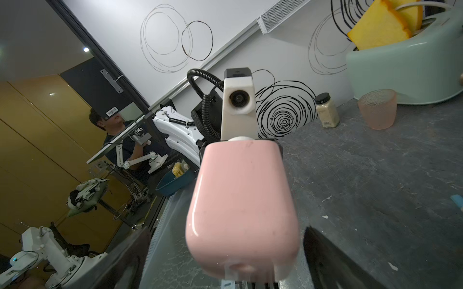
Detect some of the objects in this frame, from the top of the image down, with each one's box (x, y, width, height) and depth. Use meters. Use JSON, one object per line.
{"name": "yellow bread slice", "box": [347, 0, 65, 50], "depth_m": 0.409}
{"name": "yellow bread slice", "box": [389, 0, 34, 33], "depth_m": 0.382}
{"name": "pink plastic cup", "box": [358, 89, 39, 41], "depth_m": 0.397}
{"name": "glass spice jar", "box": [315, 92, 25, 36], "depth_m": 0.507}
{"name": "blue plastic object", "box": [156, 170, 40, 27], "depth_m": 0.841}

